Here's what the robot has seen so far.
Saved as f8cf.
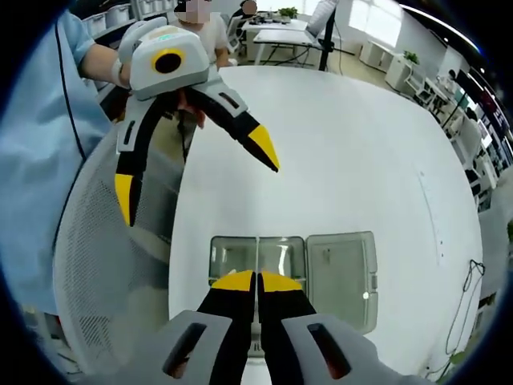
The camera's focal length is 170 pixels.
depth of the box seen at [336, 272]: 19.9 centimetres
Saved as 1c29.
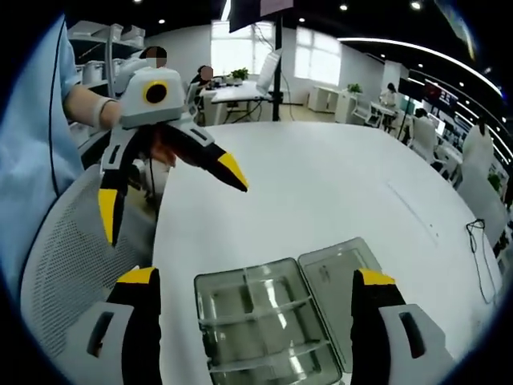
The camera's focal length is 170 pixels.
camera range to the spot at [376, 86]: 364.6 centimetres
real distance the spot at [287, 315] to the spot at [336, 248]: 11.0 centimetres
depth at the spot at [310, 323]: 14.6 centimetres
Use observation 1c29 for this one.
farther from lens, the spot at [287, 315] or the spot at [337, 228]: the spot at [337, 228]
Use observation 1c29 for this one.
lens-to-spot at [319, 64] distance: 350.6 centimetres
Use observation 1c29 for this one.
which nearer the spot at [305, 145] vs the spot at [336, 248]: the spot at [336, 248]
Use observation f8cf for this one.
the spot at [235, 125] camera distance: 15.5 centimetres
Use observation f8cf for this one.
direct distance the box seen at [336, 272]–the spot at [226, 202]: 20.0 centimetres
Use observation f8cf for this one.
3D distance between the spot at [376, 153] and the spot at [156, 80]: 43.8 centimetres
